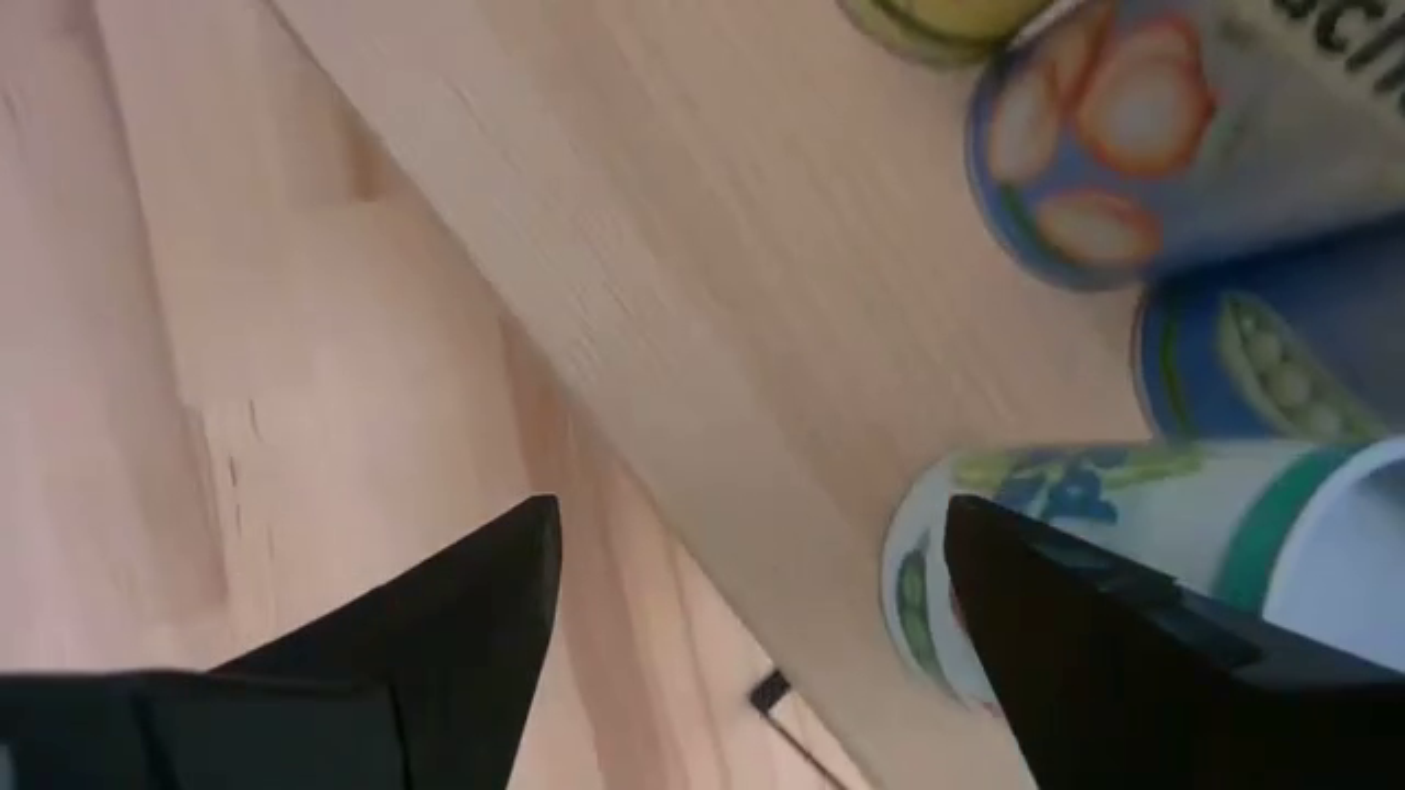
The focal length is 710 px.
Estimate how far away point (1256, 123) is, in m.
0.12
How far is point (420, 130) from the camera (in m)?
0.14
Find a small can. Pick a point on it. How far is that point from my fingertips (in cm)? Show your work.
Where the fingertips would meet: pixel (762, 522), depth ≈ 10.9 cm
Small can: pixel (1173, 154), depth ≈ 13.3 cm
Ahead = object depth - fingertip depth = 13.3 - 10.9 = 2.4 cm
Right of the fingertips ≈ 8.1 cm
Down from the fingertips ≈ -6.6 cm
Distance = sqrt(ahead^2 + right^2 + down^2) = sqrt(2.4^2 + 8.1^2 + (-6.6)^2) = 10.7 cm
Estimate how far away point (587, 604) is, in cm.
28.6
